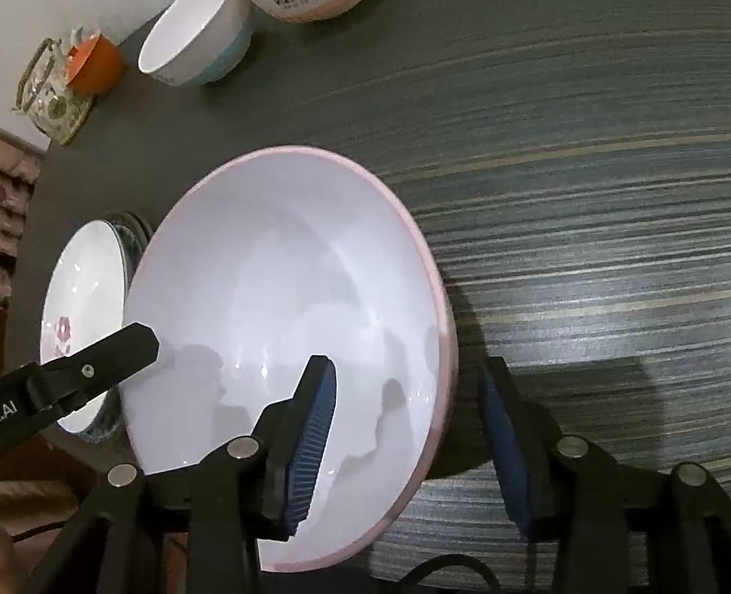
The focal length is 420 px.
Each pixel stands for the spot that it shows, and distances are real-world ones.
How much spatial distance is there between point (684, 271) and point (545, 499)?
5.37 inches

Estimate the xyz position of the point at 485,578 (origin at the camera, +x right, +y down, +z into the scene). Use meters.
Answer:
(0.050, 0.130, 0.154)

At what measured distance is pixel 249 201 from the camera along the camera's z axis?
17.1 cm

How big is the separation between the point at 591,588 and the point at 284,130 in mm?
284

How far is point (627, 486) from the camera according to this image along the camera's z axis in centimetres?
6.6

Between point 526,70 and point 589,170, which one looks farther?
point 526,70

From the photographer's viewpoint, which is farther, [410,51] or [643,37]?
[410,51]

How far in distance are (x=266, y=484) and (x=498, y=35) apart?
0.252 metres

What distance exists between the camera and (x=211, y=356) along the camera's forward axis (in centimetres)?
20.3

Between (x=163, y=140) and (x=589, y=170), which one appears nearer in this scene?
(x=589, y=170)

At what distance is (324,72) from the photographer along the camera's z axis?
0.261 m

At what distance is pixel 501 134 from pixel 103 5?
0.642 metres

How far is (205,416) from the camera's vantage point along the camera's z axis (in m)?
0.193

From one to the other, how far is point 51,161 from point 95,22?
0.236 m

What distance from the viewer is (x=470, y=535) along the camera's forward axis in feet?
0.530

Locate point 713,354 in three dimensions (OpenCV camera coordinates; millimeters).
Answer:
(143, 28, 130)

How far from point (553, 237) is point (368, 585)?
0.199 m

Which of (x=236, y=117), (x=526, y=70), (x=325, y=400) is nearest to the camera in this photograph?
(x=325, y=400)

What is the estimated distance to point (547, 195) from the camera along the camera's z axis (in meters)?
0.177

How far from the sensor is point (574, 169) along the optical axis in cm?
17.3

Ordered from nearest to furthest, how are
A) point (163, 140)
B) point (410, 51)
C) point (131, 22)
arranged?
point (410, 51), point (163, 140), point (131, 22)

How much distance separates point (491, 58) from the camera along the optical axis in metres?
0.205

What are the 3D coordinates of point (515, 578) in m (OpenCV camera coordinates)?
(0.063, 0.128, 0.149)
